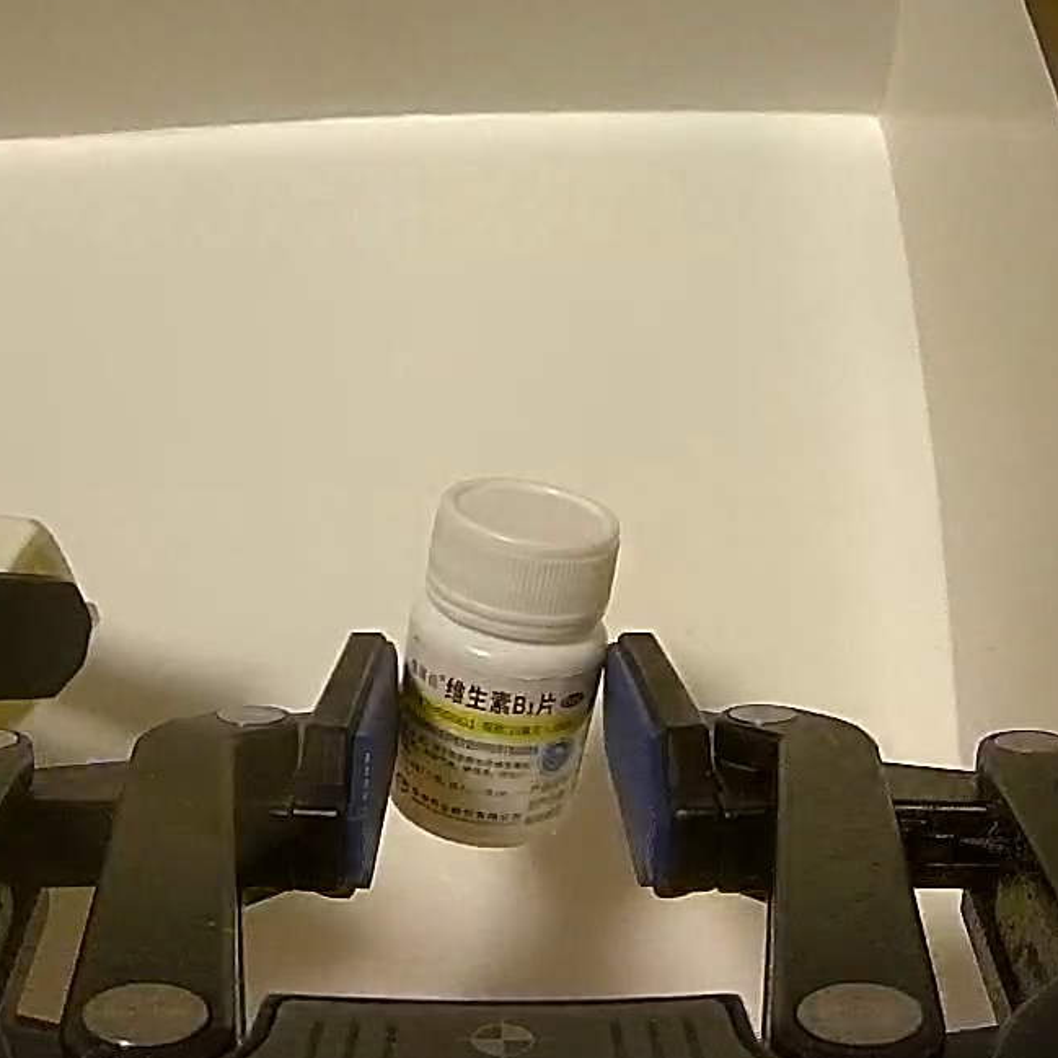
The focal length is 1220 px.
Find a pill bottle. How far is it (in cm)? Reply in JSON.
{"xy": [504, 675], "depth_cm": 13.2}
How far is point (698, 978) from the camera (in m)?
0.201
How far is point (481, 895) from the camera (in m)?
0.215
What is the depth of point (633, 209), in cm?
30.5
